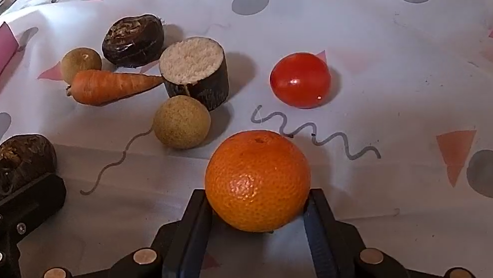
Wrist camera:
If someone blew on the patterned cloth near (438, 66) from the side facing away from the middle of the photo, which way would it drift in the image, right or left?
Left
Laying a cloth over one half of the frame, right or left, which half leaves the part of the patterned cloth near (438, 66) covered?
Right
